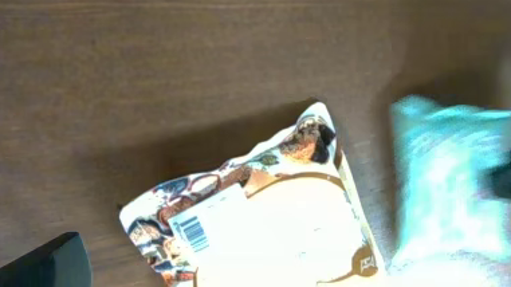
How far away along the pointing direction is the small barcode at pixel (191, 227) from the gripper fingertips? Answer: 13.8 centimeters
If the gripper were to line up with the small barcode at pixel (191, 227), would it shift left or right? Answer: left
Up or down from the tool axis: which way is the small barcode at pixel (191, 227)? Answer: down
